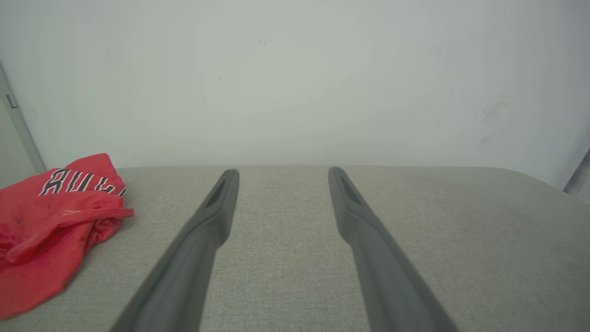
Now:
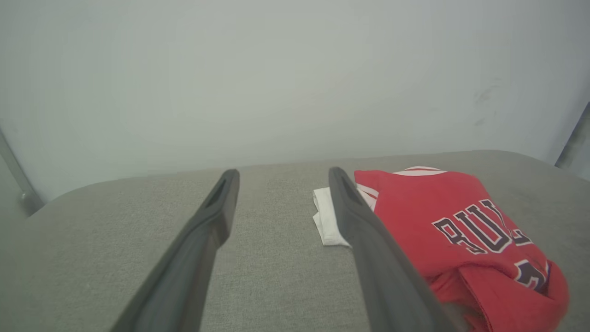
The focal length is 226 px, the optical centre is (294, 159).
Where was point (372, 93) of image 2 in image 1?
[377, 102]
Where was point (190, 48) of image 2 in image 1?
[203, 48]
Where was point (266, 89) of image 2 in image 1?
[273, 92]
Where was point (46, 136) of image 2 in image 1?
[62, 121]
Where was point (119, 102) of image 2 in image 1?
[133, 94]
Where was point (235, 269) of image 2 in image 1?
[222, 260]
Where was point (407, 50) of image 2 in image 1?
[415, 63]
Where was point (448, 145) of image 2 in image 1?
[452, 160]
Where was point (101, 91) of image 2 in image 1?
[116, 83]
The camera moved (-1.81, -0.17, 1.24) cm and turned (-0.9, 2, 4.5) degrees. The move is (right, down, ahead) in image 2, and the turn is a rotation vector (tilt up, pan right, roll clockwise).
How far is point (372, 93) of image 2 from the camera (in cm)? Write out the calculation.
In image 1: (377, 102)
Lens distortion: small
With the camera's turn undone = (377, 102) rotated by (0.9, -2, -4.5) degrees = (364, 93)
Disparity in x = 364 - 372 = -8 px, too small to triangulate
Depth ≈ 63.4 cm
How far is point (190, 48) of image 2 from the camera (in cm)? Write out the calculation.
In image 1: (203, 48)
Lens distortion: small
With the camera's turn undone = (203, 48) rotated by (0.9, -2, -4.5) degrees = (184, 50)
Disparity in x = 184 - 190 = -6 px, too small to triangulate
Depth ≈ 51.4 cm
